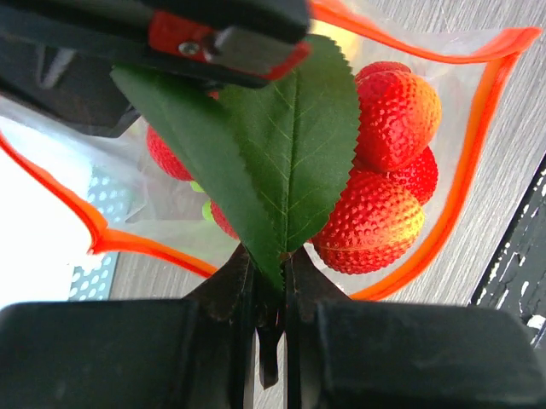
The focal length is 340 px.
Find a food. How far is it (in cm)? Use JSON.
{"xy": [376, 221], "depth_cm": 10.1}
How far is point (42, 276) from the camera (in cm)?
30.1
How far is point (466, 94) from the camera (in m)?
0.29
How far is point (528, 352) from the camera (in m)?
0.03
